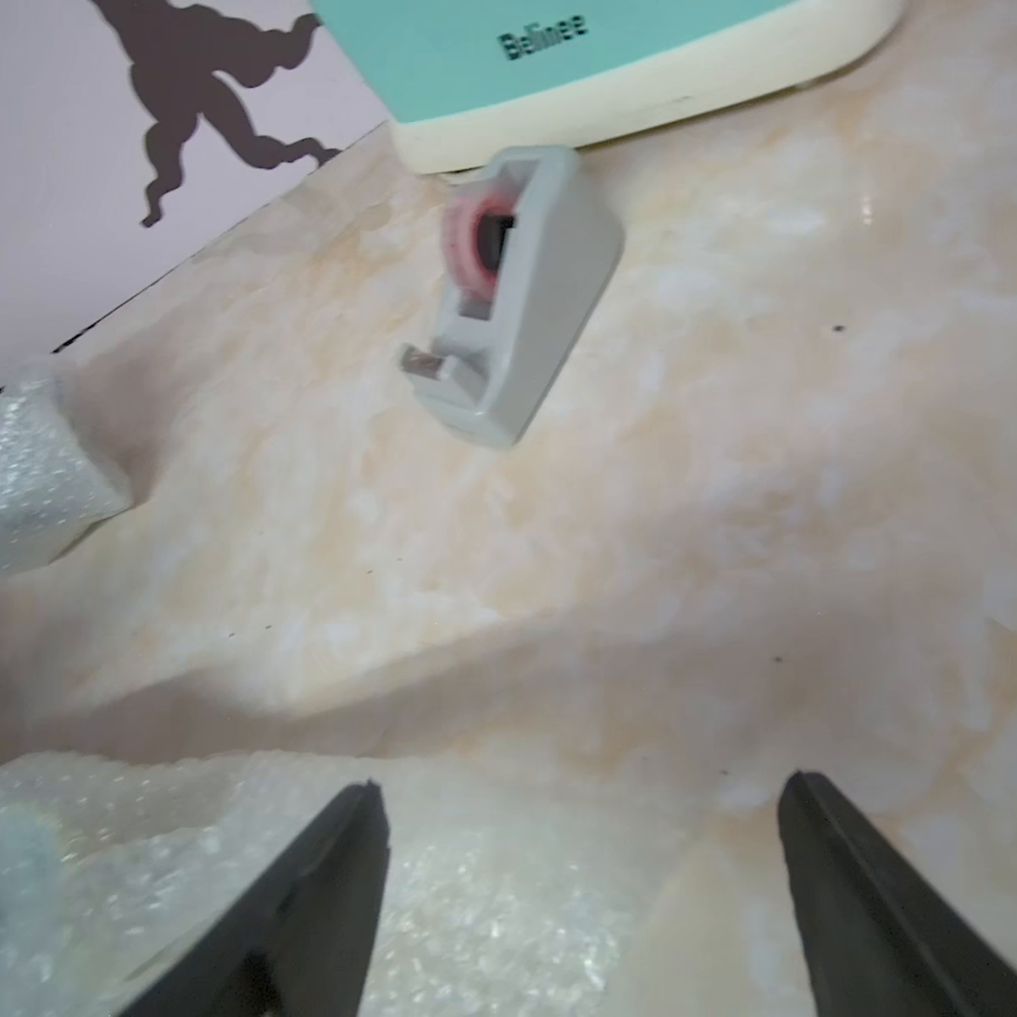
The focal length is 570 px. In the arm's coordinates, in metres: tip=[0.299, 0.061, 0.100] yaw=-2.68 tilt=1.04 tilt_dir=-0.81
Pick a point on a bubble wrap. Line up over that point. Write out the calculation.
Bubble wrap: at (2, 492)
Where the gripper would land: (726, 824)
Offset right in the image ≈ -0.377 m
Offset up in the image ≈ 0.152 m
Image right, in the arm's axes = (cos(yaw), sin(yaw)) = (cos(-2.68), sin(-2.68)) = (-0.895, -0.445)
Image up, in the arm's axes = (-sin(yaw), cos(yaw)) = (0.445, -0.895)
Move = offset right × image right + offset up × image up = -0.377 × (-0.895, -0.445) + 0.152 × (0.445, -0.895) = (0.405, 0.032) m
New position = tip + move = (0.299, 0.061) + (0.405, 0.032) = (0.704, 0.093) m
Length of the move = √(0.405² + 0.032²) = 0.406 m
Lined up before the move (within 0.02 m)? 0.406 ≥ 0.02, so no
